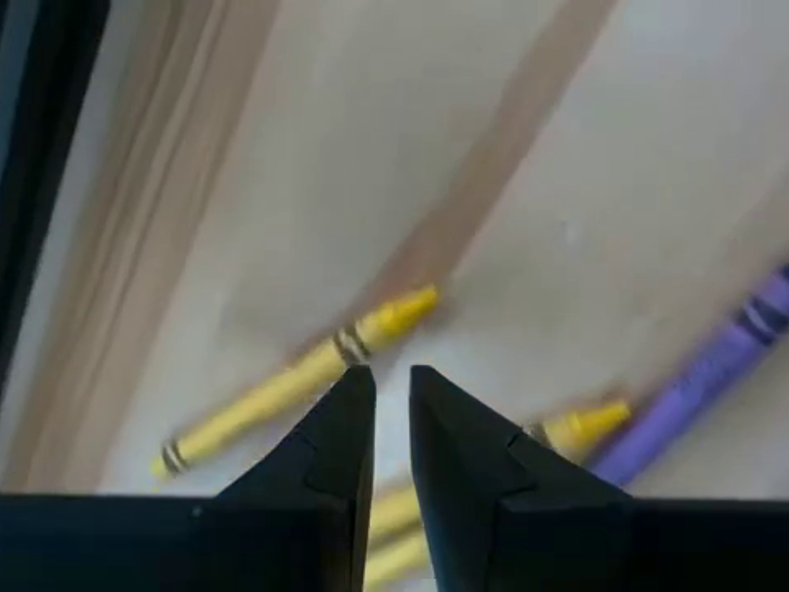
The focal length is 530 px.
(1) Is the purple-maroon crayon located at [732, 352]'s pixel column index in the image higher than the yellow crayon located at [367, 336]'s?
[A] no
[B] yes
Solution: B
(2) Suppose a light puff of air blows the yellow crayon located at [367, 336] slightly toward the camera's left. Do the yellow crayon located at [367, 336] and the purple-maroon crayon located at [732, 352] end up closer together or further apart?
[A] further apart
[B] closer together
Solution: A
